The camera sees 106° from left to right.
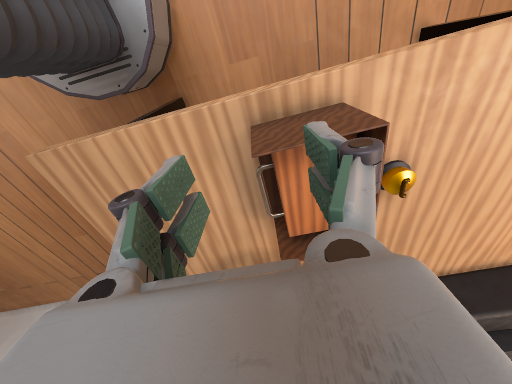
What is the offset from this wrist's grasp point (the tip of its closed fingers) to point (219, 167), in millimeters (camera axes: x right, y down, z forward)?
(-69, -42, 255)

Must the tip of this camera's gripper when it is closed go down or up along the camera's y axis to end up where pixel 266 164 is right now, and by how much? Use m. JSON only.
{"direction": "up", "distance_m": 0.038}

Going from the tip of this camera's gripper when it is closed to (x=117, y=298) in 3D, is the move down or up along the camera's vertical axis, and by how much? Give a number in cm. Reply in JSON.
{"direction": "down", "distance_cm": 2.9}

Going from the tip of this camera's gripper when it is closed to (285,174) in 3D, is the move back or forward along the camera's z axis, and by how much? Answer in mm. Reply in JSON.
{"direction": "forward", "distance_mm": 168}

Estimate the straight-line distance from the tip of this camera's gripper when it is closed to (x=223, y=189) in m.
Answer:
0.291

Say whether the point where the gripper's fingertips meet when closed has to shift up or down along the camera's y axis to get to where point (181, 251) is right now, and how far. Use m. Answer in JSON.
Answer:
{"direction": "down", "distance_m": 0.041}

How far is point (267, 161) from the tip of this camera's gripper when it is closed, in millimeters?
254

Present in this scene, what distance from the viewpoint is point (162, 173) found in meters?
0.107

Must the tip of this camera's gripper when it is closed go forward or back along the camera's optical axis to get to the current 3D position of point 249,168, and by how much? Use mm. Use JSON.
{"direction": "forward", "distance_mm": 258}

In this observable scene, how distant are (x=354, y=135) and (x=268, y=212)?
193 mm

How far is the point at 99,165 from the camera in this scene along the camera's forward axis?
372 millimetres

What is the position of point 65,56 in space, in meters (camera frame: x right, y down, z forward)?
(-0.480, -0.341, 0.489)

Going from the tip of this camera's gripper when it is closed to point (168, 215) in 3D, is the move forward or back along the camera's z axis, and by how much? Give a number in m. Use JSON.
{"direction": "back", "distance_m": 0.027}

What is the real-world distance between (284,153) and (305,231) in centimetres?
16.6

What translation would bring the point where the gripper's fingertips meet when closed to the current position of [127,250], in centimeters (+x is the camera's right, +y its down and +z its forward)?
(-3.6, 2.5, -7.0)

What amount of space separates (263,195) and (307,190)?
0.079 m

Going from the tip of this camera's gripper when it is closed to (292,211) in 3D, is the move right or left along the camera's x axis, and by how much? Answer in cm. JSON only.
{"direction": "right", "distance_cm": 6.7}

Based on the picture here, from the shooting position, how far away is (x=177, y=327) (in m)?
0.032

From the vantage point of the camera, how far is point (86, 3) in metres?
0.520

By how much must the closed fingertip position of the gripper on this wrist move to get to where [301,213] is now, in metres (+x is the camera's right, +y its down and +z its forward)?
(0.084, 0.045, 0.213)
